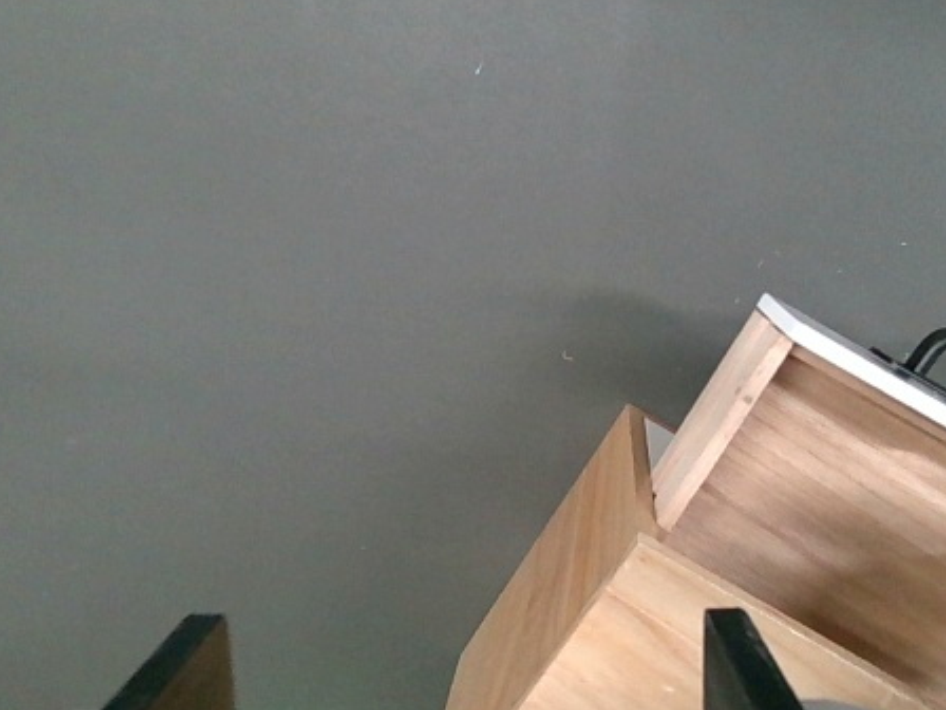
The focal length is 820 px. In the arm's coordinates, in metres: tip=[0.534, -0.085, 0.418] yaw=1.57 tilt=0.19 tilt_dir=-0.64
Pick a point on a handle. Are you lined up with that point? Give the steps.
Handle: pixel (940, 341)
Going straight down, the gripper lands at: (574, 301)
Offset right in the picture ≈ 0.189 m
Offset up in the picture ≈ 0.007 m (as if seen from straight overhead; perspective puts the point's pixel below the landing spot)
Picture right, in the arm's axes = (cos(yaw), sin(yaw)) = (cos(1.57), sin(1.57)) = (0.001, 1.000)
Picture up, in the arm's axes = (-sin(yaw), cos(yaw)) = (-1.000, 0.001)
Move = offset right · picture right + offset up · picture up = 0.189 · (0.001, 1.000) + 0.007 · (-1.000, 0.001) = (-0.007, 0.189) m
New position = tip + move = (0.534, -0.085) + (-0.007, 0.189) = (0.527, 0.104) m
Distance to move = √((-0.007)² + 0.189²) = 0.189 m
Lined up (within 0.02 m)? 0.189 ≥ 0.02, so no
